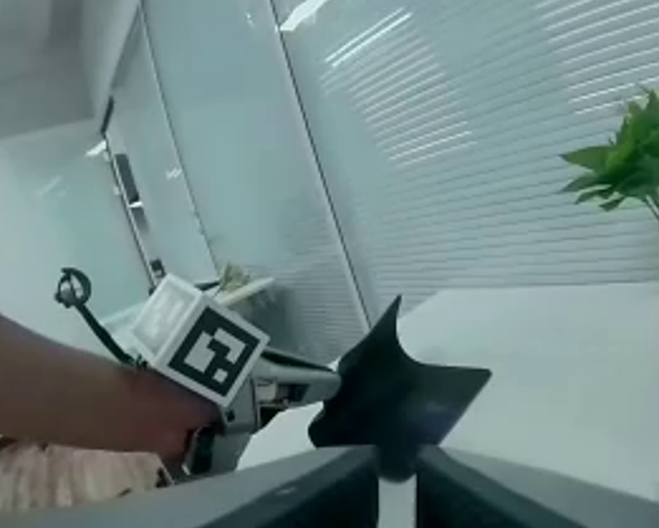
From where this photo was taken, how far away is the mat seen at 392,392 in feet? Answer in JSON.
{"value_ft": 1.7}
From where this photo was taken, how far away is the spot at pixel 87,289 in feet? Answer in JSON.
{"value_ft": 5.6}
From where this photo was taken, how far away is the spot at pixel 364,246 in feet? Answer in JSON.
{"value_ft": 3.7}
